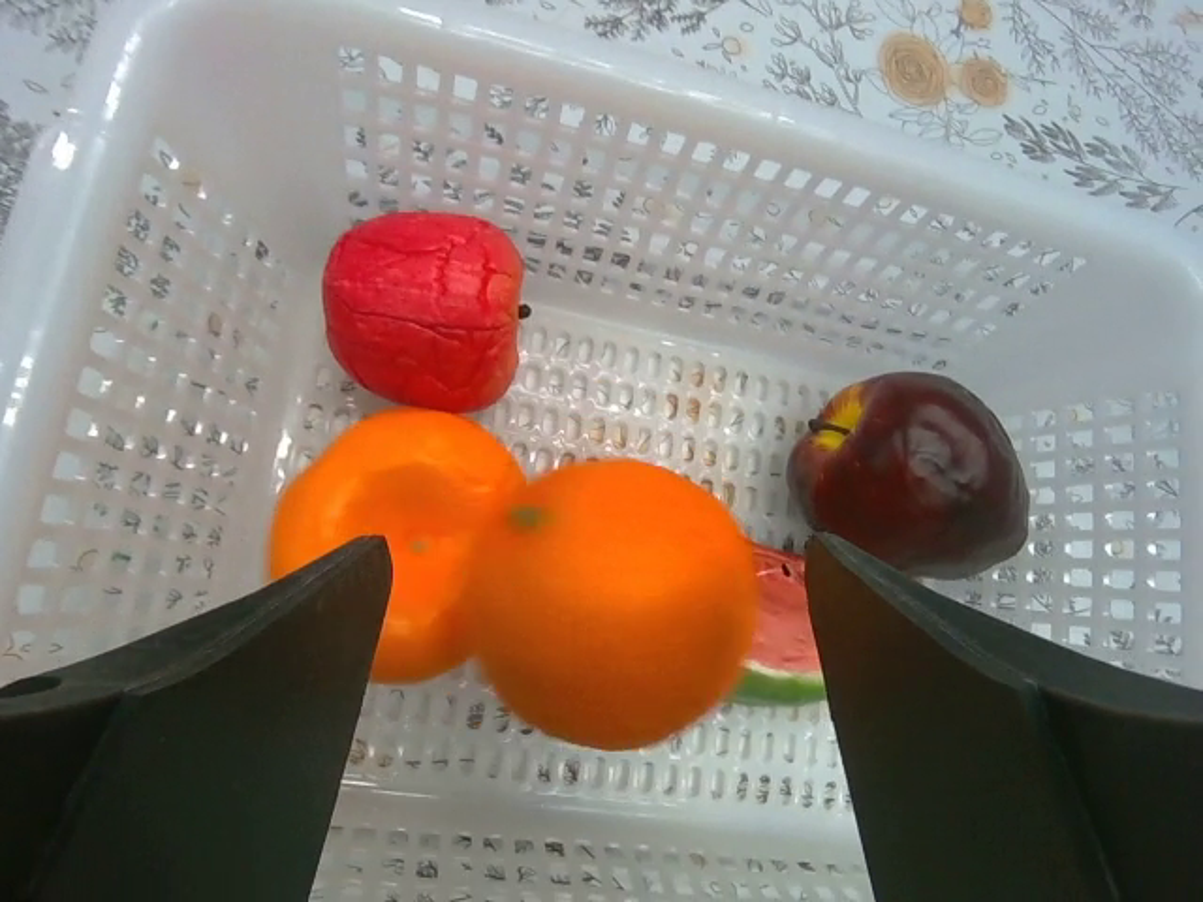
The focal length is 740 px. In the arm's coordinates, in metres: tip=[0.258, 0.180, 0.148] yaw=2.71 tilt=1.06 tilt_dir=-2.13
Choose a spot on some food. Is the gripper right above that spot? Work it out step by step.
Food: at (410, 478)
Where the gripper would land: (566, 561)
Gap right in the picture ~ -0.039 m
Gap up in the picture ~ 0.025 m
Picture right, in the arm's axes = (cos(yaw), sin(yaw)) = (cos(2.71), sin(2.71)) = (-0.908, 0.418)
Picture up, in the arm's axes = (-sin(yaw), cos(yaw)) = (-0.418, -0.908)
Move = gap right * picture right + gap up * picture up = -0.039 * (-0.908, 0.418) + 0.025 * (-0.418, -0.908) = (0.025, -0.039) m
Target = tip + move = (0.258, 0.180) + (0.025, -0.039) = (0.283, 0.141) m
Length of the move = sqrt(0.025**2 + (-0.039)**2) = 0.046 m
Lined up (within 0.02 m)? 0.046 >= 0.02, so no
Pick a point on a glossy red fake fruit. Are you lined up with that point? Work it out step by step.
Glossy red fake fruit: at (420, 286)
Where the gripper would land: (566, 561)
Gap right in the picture ~ -0.039 m
Gap up in the picture ~ 0.080 m
Picture right, in the arm's axes = (cos(yaw), sin(yaw)) = (cos(2.71), sin(2.71)) = (-0.908, 0.418)
Picture up, in the arm's axes = (-sin(yaw), cos(yaw)) = (-0.418, -0.908)
Move = gap right * picture right + gap up * picture up = -0.039 * (-0.908, 0.418) + 0.080 * (-0.418, -0.908) = (0.002, -0.089) m
Target = tip + move = (0.258, 0.180) + (0.002, -0.089) = (0.260, 0.091) m
Length of the move = sqrt(0.002**2 + (-0.089)**2) = 0.089 m
Lined up (within 0.02 m)? 0.089 >= 0.02, so no
